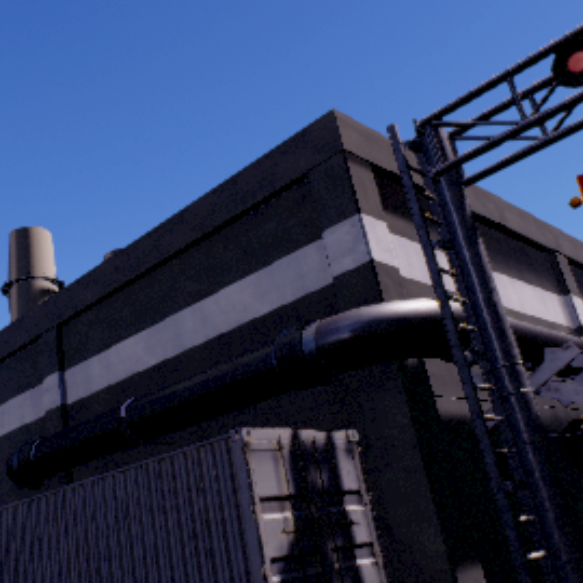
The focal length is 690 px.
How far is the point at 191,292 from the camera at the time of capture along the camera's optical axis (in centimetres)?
1706

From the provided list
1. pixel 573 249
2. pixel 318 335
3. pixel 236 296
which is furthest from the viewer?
pixel 573 249

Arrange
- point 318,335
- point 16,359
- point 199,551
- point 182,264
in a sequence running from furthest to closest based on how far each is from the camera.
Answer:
point 16,359 > point 182,264 > point 318,335 > point 199,551

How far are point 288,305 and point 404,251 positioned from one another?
9.08ft

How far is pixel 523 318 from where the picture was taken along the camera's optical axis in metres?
19.2

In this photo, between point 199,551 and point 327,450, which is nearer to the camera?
point 199,551

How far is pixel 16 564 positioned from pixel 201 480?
5084 mm

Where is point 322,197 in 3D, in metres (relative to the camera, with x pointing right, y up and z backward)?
(0.56, 1.96, -14.56)

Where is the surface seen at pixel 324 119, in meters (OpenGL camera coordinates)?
(0.61, 3.63, -14.77)

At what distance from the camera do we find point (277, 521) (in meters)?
8.83

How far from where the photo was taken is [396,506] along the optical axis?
12.5 metres

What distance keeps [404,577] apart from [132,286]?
404 inches

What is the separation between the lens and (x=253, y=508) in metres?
8.54

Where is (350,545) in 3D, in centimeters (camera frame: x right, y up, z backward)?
(74, -346, -972)

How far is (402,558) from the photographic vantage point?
40.3 feet

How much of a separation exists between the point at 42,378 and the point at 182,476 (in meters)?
13.1

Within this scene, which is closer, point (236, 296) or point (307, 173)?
point (307, 173)

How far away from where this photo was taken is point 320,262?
1462cm

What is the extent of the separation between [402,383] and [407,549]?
2.81 m

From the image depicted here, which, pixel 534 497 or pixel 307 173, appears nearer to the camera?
pixel 534 497

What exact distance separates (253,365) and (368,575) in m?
4.64

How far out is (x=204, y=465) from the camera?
9.29m

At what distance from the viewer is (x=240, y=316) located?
15.9 meters
